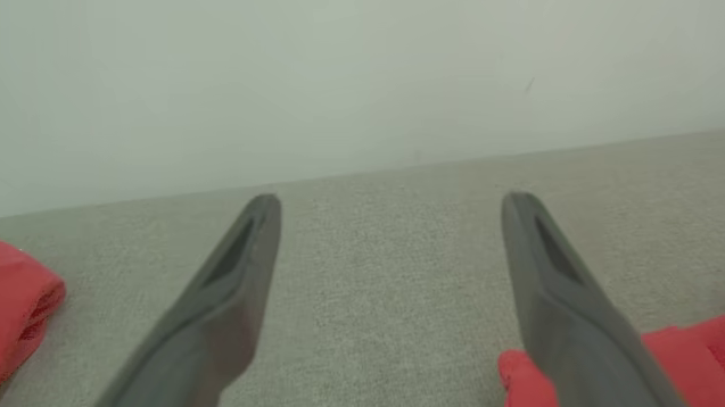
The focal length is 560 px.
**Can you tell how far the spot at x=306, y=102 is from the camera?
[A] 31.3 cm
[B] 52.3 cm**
B

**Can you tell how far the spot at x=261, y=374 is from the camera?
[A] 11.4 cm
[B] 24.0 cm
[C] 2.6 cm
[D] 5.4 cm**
B

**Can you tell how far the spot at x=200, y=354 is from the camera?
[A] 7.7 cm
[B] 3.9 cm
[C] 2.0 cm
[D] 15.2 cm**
A

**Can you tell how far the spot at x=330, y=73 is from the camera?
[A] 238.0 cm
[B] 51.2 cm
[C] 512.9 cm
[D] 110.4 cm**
B

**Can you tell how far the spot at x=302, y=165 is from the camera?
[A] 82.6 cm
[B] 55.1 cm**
B

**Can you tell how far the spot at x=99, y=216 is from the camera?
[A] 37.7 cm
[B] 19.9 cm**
A

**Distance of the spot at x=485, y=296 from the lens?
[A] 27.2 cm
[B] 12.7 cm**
A

